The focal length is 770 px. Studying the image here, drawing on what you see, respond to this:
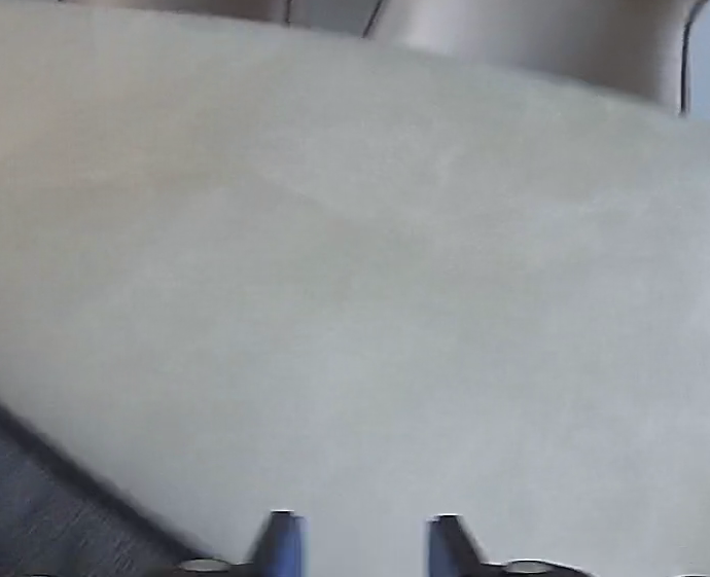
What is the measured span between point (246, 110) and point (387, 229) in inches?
4.83

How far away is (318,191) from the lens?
346mm

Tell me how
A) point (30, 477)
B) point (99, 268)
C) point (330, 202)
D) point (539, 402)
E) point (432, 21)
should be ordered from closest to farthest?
point (30, 477)
point (539, 402)
point (99, 268)
point (330, 202)
point (432, 21)

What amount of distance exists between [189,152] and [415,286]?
0.460 feet

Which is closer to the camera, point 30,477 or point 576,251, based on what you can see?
point 30,477

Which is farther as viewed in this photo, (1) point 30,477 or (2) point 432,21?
(2) point 432,21

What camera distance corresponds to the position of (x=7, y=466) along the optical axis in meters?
0.221

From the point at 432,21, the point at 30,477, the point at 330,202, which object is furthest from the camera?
the point at 432,21

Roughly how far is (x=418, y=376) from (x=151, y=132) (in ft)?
0.674

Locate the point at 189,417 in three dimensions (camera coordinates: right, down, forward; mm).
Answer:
(-55, 42, 252)

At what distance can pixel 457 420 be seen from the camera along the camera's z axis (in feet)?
0.829

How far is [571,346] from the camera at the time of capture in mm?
279

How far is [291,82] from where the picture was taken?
1.382ft

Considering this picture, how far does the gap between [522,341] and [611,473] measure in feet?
0.206

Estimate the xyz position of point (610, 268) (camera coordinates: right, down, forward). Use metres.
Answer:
(0.107, -0.009, 0.312)

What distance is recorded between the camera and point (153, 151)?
369 millimetres

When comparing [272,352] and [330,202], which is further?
[330,202]

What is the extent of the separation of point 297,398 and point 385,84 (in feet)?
0.738

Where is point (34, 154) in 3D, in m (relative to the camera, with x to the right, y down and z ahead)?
(-0.164, -0.071, 0.370)

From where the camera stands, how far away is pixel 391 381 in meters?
0.265

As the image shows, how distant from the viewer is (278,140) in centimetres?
37.7

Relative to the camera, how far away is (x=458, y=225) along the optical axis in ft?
1.080
